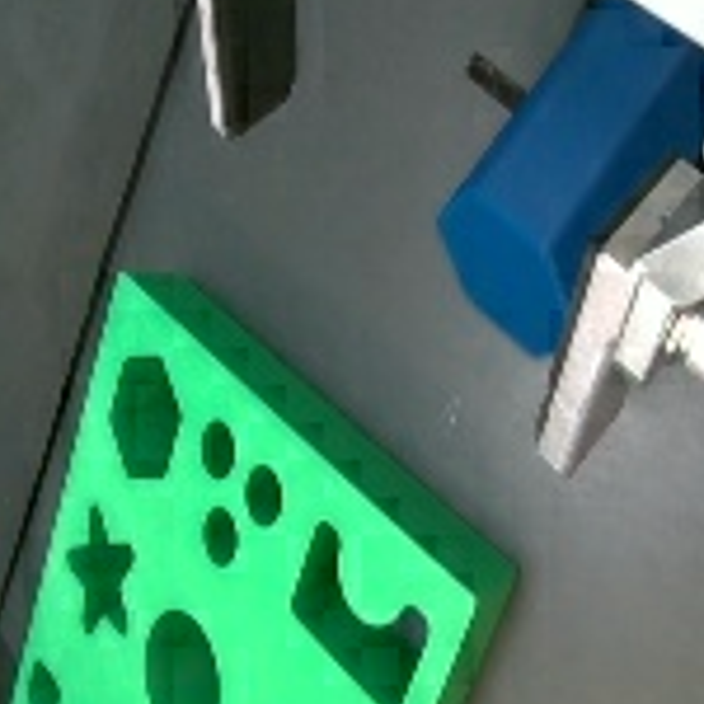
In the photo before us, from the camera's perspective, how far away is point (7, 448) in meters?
0.49

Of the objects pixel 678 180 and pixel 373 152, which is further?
pixel 373 152

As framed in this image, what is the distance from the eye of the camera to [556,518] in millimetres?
319

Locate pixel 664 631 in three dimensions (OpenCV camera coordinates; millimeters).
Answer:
(127, 85, 295)

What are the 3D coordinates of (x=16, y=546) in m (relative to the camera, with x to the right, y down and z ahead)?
(-0.241, 0.105, 0.520)

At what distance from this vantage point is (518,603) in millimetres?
328

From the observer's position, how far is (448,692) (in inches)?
11.90

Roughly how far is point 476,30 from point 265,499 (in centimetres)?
19.2

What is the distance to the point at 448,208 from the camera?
21.6cm

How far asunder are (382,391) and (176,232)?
15.6 cm

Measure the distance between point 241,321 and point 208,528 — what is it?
0.304 feet

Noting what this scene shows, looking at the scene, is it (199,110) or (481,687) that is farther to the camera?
(199,110)

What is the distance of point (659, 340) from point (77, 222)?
412 mm

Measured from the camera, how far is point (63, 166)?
439 millimetres

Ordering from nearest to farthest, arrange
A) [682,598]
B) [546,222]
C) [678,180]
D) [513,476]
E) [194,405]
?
[678,180]
[546,222]
[682,598]
[513,476]
[194,405]

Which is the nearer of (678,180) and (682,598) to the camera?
(678,180)

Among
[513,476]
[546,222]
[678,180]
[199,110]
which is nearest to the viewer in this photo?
[678,180]

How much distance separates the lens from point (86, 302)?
1.538 ft

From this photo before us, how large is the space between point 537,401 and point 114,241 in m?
0.28

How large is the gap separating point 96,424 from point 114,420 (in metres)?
0.01

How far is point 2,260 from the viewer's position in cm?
44.9

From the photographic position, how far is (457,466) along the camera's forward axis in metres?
0.34

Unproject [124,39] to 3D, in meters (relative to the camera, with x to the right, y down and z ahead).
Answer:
(-0.130, -0.134, 0.423)
